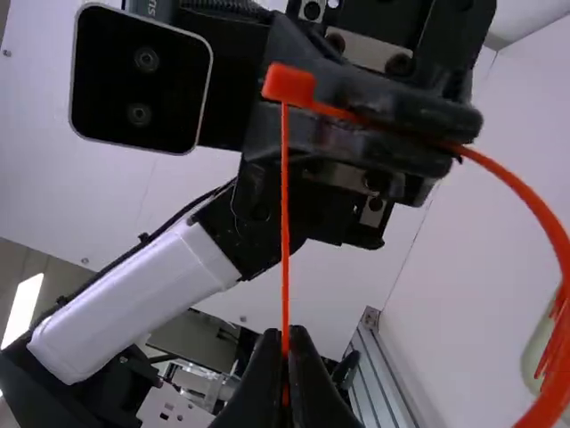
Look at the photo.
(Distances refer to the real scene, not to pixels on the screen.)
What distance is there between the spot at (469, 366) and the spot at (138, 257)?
About 44.3 cm
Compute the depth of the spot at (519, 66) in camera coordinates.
About 61.7 cm
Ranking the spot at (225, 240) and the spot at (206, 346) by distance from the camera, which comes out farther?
The spot at (206, 346)
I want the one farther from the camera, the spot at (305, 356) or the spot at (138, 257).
The spot at (138, 257)
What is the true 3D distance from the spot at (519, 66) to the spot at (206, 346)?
About 150.4 cm
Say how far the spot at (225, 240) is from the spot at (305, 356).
About 15.6 cm
